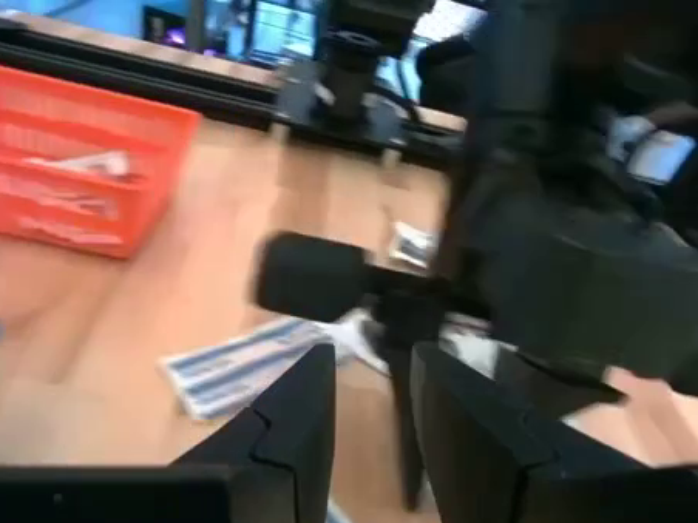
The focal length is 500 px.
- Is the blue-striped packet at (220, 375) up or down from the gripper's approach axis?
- Down.
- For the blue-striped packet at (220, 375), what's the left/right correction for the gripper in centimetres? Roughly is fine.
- Left: 6 cm.
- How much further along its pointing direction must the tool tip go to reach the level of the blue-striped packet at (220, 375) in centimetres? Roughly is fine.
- About 11 cm.
